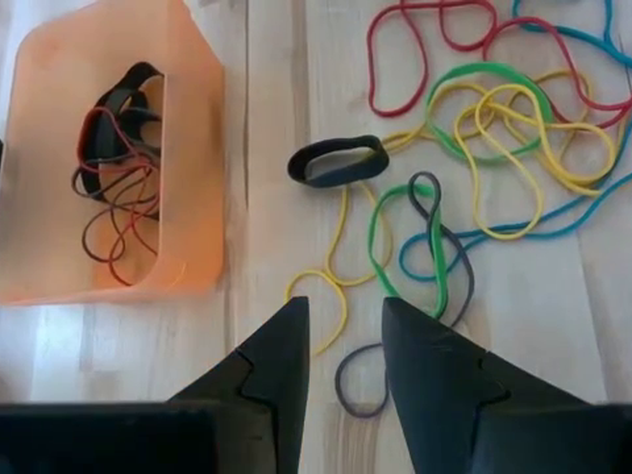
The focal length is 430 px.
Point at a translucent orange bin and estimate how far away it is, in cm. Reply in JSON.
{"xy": [80, 52], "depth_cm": 29.6}
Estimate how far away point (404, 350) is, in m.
0.09
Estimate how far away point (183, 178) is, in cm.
23.1
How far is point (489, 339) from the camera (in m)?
0.20
